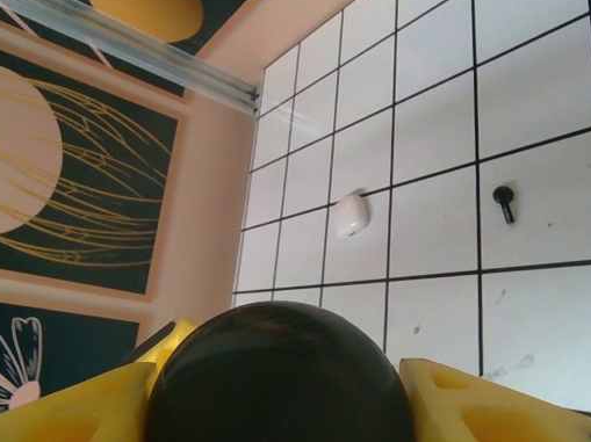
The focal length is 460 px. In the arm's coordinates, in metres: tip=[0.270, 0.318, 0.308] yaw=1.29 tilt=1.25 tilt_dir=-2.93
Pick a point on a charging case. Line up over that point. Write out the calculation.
Charging case: at (281, 401)
Going straight down, the gripper lands at: (279, 388)
Offset right in the picture: about 0.016 m
Offset up in the picture: about -0.006 m
Picture right, in the arm's axes = (cos(yaw), sin(yaw)) = (cos(1.29), sin(1.29)) = (0.277, 0.961)
Picture up, in the arm's axes = (-sin(yaw), cos(yaw)) = (-0.961, 0.277)
Move = offset right * picture right + offset up * picture up = 0.016 * (0.277, 0.961) + (-0.006) * (-0.961, 0.277) = (0.010, 0.014) m
New position = tip + move = (0.270, 0.318) + (0.010, 0.014) = (0.280, 0.332) m
Length of the move = sqrt(0.010^2 + 0.014^2) = 0.017 m
Lined up before the move (within 0.02 m)? 0.017 < 0.02, so yes
